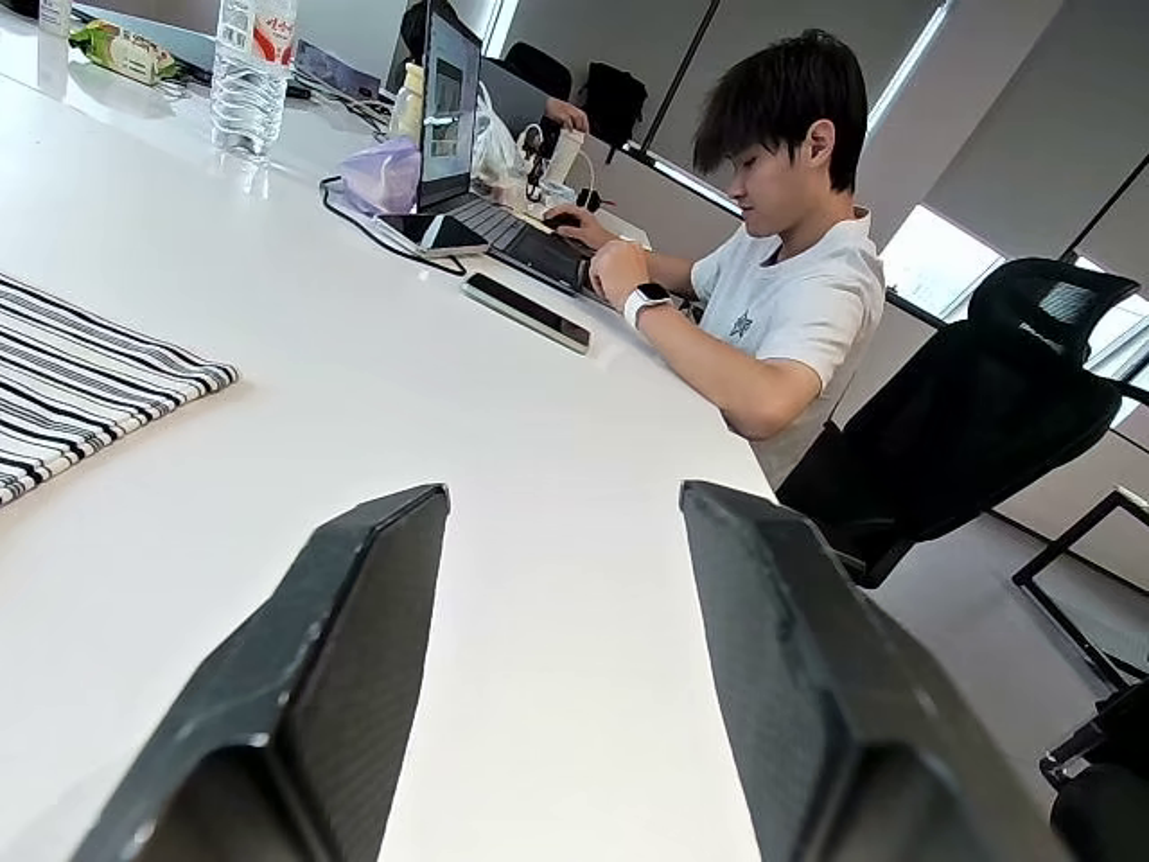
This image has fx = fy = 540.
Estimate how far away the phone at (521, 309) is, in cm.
58.0
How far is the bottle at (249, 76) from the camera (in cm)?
54.8
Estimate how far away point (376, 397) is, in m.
0.35
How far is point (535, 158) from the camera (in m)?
1.28
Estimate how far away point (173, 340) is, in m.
0.31
